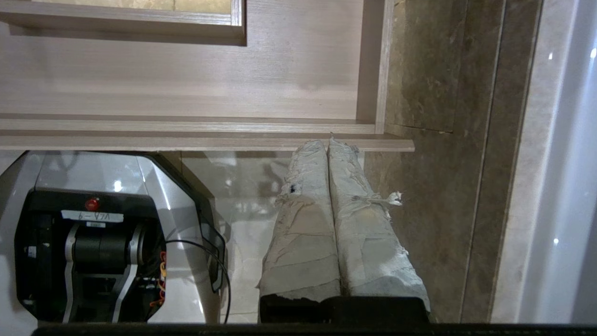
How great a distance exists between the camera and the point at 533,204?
42.0cm

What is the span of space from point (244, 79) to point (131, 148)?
27.8 centimetres

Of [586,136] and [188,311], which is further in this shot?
[188,311]

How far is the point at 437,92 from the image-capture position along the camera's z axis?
588mm

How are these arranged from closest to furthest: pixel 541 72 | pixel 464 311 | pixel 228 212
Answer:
pixel 541 72 < pixel 464 311 < pixel 228 212

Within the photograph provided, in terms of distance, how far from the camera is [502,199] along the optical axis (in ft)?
1.42

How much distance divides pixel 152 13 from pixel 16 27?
288 mm

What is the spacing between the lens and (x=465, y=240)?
1.674 ft

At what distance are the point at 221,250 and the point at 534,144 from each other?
686mm

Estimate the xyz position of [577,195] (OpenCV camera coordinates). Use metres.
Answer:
(0.381, 0.038, 0.409)

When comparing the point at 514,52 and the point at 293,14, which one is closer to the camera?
the point at 514,52

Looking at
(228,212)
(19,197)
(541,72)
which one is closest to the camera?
(541,72)

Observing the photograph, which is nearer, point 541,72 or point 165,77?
point 541,72

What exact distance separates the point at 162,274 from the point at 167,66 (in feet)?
1.62

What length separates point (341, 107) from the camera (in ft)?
2.25

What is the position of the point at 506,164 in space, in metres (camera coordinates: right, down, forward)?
(0.294, -0.005, 0.426)

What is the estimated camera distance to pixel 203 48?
613 mm

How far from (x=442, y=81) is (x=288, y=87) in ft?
1.00

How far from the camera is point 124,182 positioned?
659mm

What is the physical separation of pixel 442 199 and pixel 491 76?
23.5cm

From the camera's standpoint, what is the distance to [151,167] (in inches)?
26.26

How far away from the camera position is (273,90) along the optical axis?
2.148 feet

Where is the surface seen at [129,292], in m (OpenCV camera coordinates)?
(-0.426, 0.315, 0.760)
